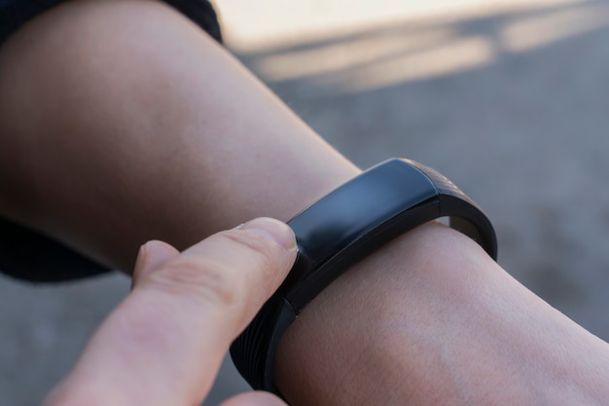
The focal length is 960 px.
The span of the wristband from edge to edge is 17 mm.
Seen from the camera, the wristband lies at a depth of 218 mm.
